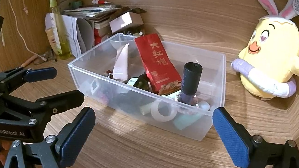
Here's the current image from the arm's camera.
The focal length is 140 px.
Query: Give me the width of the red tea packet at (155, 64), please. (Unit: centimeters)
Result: 5.7 centimeters
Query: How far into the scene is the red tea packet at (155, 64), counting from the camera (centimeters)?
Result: 28.0 centimeters
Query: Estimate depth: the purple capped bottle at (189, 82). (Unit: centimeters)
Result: 19.5 centimeters
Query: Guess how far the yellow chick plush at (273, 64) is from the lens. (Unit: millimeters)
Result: 185 millimeters
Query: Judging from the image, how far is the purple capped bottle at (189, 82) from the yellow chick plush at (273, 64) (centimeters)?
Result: 16.6 centimeters
